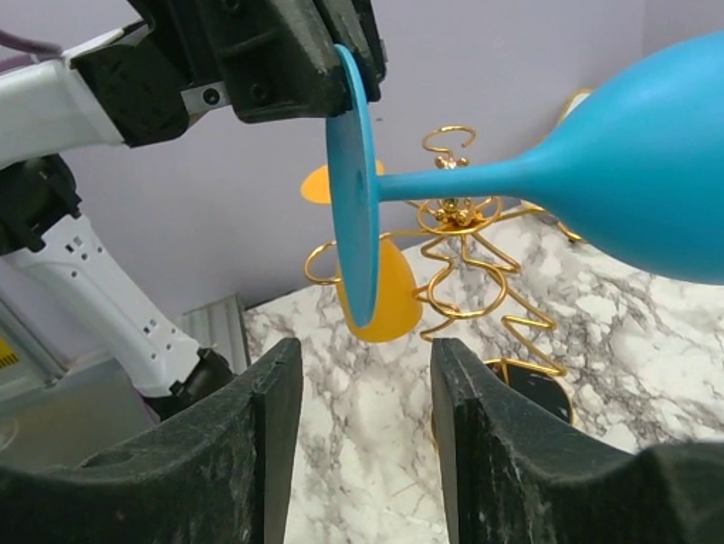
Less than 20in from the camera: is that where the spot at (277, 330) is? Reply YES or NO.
NO
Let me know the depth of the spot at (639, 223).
5.9in
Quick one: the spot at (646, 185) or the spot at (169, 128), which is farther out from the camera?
The spot at (169, 128)
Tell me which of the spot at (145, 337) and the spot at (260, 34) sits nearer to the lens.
The spot at (260, 34)
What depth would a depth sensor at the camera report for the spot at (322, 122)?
31.3in
